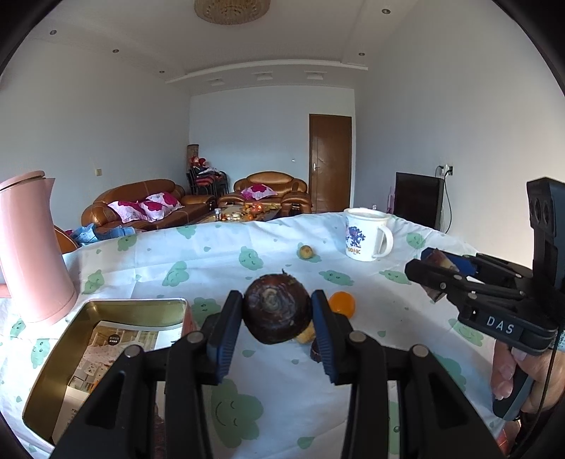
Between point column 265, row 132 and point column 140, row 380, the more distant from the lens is point column 265, row 132.
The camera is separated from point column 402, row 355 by 0.07 metres.
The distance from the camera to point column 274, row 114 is 3.89 metres.
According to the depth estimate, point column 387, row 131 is 2.31 metres from the camera.
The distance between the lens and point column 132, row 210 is 1.98 metres.
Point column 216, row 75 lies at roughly 2.99 metres from the camera.
